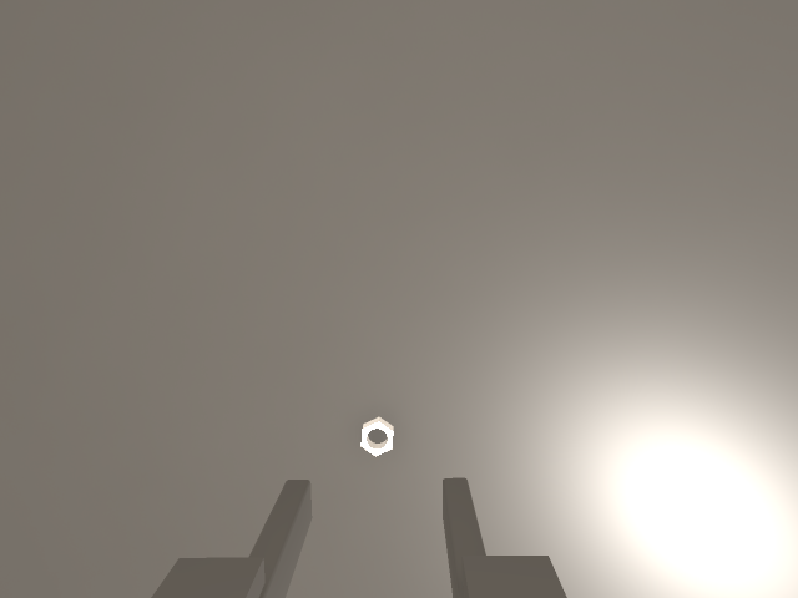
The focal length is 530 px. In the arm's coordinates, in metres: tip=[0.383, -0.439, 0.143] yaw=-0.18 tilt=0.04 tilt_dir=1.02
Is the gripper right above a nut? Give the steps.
Nut: pixel (373, 446)
Going straight down, the gripper lands at: (383, 430)
Error right in the picture ≈ -0.005 m
Error up in the picture ≈ -0.008 m
Picture right, in the arm's axes = (cos(yaw), sin(yaw)) = (cos(-0.18), sin(-0.18)) = (0.984, -0.179)
Picture up, in the arm's axes = (-sin(yaw), cos(yaw)) = (0.179, 0.984)
Move = error right × picture right + error up × picture up = -0.005 × (0.984, -0.179) + (-0.008) × (0.179, 0.984) = (-0.006, -0.007) m
Target = tip + move = (0.383, -0.439) + (-0.006, -0.007) = (0.377, -0.446) m
Length of the move = √((-0.006)² + (-0.007)²) = 0.009 m
Lined up (within 0.02 m)? 0.009 < 0.02, so yes
